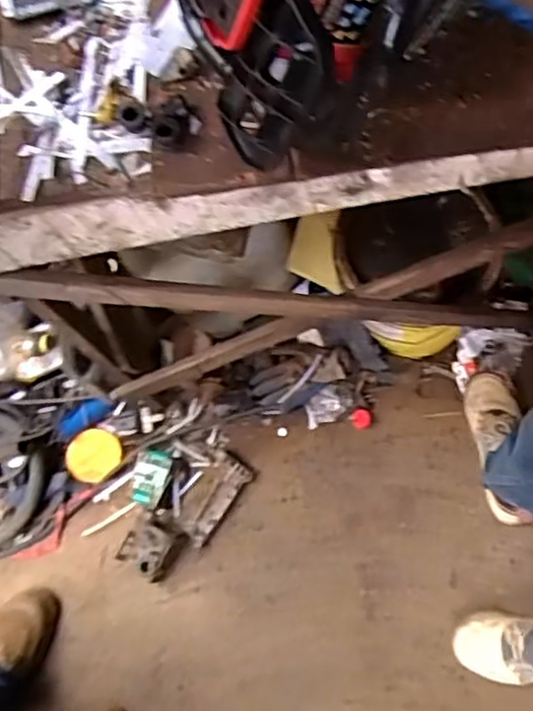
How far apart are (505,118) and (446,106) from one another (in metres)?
0.055

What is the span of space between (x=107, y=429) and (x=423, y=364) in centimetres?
63.2

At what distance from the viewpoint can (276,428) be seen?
1379 mm

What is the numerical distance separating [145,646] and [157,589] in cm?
9.4

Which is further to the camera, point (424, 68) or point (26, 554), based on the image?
point (26, 554)

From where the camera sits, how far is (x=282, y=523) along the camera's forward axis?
1324 mm

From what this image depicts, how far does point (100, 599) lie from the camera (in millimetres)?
1355

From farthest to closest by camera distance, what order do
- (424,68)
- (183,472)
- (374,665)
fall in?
(183,472), (374,665), (424,68)

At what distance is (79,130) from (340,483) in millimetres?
875

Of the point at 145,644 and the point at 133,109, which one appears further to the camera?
the point at 145,644

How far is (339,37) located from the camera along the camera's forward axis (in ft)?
1.702

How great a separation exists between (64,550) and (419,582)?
26.12 inches

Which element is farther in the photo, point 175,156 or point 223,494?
point 223,494

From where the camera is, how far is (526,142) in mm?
566

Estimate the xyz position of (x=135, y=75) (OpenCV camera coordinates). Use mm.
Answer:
(-126, -274, 657)

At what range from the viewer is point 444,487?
1.307m

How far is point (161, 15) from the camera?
65.9 centimetres

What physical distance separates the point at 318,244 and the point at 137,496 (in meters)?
0.588

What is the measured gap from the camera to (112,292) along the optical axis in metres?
0.828

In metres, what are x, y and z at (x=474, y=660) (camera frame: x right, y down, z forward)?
(0.357, 0.510, 1.182)

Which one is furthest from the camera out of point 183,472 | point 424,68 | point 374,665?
point 183,472

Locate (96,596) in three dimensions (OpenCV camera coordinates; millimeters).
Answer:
(-302, 431, 1358)

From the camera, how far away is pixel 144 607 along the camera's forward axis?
1339 mm
